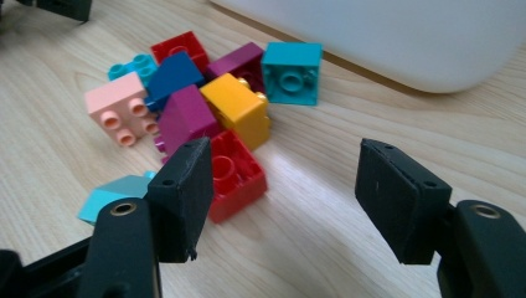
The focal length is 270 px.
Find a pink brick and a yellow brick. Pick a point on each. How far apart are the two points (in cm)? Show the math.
Pink brick: pixel (117, 108), depth ≈ 14.7 cm
Yellow brick: pixel (240, 108), depth ≈ 13.1 cm
Offset across the image ≈ 6.9 cm
Depth offset = 14.7 - 13.1 = 1.6 cm
Distance = √(offset across the image² + depth offset²) = √(6.9² + 1.6²) = 7.1 cm
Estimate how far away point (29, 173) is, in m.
0.164
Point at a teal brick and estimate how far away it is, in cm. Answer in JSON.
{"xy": [292, 73], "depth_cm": 15.1}
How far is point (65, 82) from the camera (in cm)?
21.0
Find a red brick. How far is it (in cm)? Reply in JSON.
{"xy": [240, 178], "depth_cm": 13.0}
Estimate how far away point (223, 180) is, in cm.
12.0
